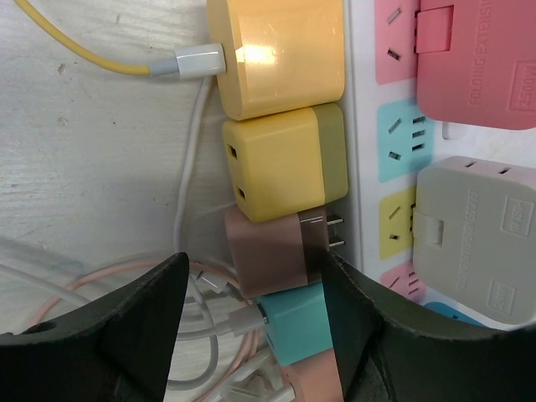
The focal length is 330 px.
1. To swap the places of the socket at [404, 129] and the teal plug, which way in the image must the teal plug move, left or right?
right
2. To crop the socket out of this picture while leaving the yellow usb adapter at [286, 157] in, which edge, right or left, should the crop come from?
right
